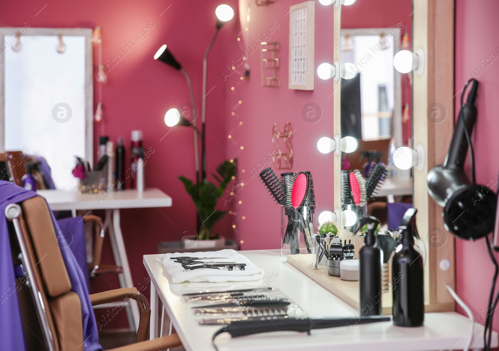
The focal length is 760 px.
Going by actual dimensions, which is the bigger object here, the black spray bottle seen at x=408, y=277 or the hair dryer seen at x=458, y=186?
The hair dryer
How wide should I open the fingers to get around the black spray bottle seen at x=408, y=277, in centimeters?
6 centimeters
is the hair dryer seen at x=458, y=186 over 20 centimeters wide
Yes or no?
No
